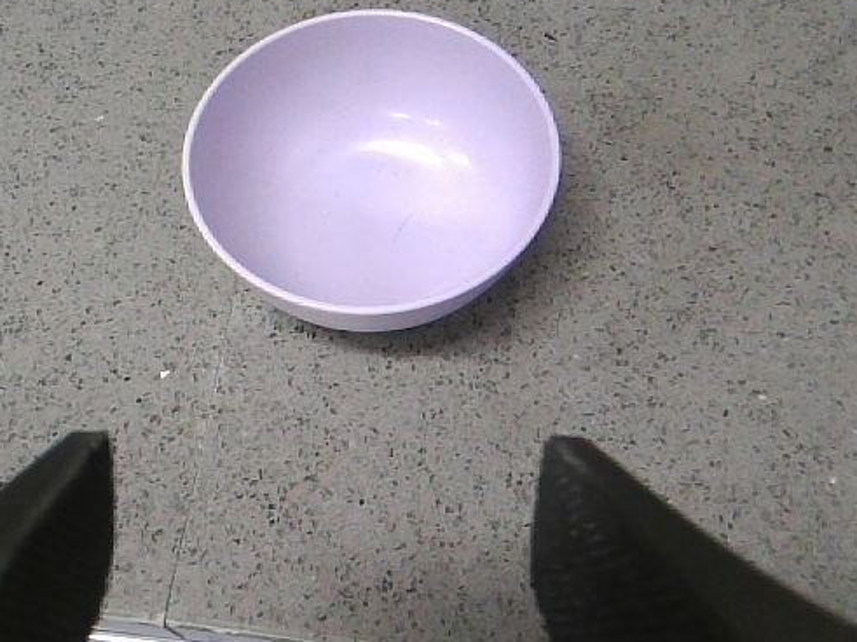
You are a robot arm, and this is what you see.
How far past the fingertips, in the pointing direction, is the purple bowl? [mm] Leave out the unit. 253
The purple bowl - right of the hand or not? Yes
